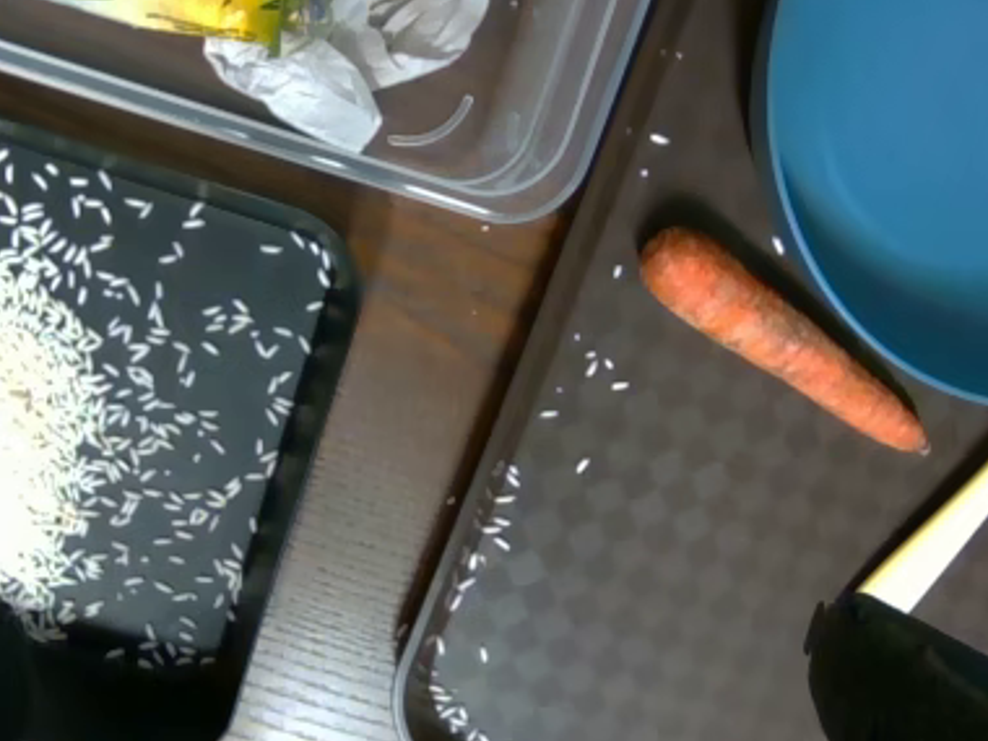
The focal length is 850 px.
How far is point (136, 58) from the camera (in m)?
0.268
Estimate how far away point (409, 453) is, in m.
0.302
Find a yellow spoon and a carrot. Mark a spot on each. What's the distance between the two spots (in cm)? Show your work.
Yellow spoon: pixel (903, 581), depth ~ 31.6 cm
Carrot: pixel (700, 282), depth ~ 27.2 cm
Difference across the image ~ 14.3 cm
Depth difference = 31.6 - 27.2 = 4.4 cm
Straight-line distance = sqrt(difference across the image**2 + depth difference**2) = sqrt(14.3**2 + 4.4**2) = 15.0 cm
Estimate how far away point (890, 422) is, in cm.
29.8
